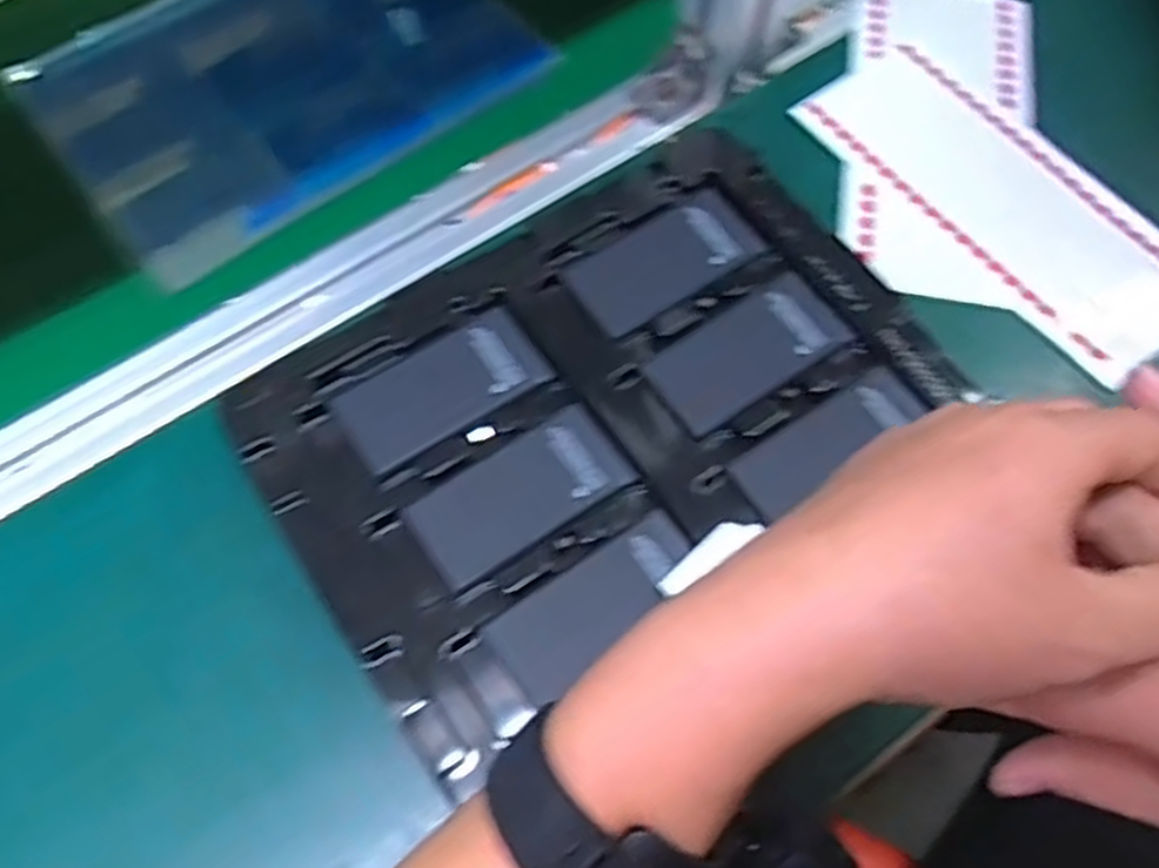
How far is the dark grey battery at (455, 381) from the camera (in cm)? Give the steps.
Endpoints: (350, 442), (527, 337)
True span ≈ 8.7 cm
Span in pixels = sqrt((527 - 350)^2 + (442 - 337)^2) = 206 px
Focal length ≈ 940 px
Depth = focal length * true span / span in pixels = 940 * 8.7 / 206 = 39.7 cm
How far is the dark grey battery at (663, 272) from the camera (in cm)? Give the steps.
Endpoints: (585, 309), (741, 218)
True span ≈ 8.2 cm
Span in pixels = sqrt((741 - 585)^2 + (309 - 218)^2) = 181 px
Depth = focal length * true span / span in pixels = 940 * 8.2 / 181 = 42.6 cm
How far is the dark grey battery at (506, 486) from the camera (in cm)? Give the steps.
Endpoints: (427, 554), (609, 438)
True span ≈ 8.8 cm
Span in pixels = sqrt((609 - 427)^2 + (554 - 438)^2) = 216 px
Depth = focal length * true span / span in pixels = 940 * 8.8 / 216 = 38.3 cm
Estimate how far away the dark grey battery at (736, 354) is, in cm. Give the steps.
Endpoints: (666, 404), (822, 301)
True span ≈ 8.2 cm
Span in pixels = sqrt((822 - 666)^2 + (404 - 301)^2) = 187 px
Depth = focal length * true span / span in pixels = 940 * 8.2 / 187 = 41.2 cm
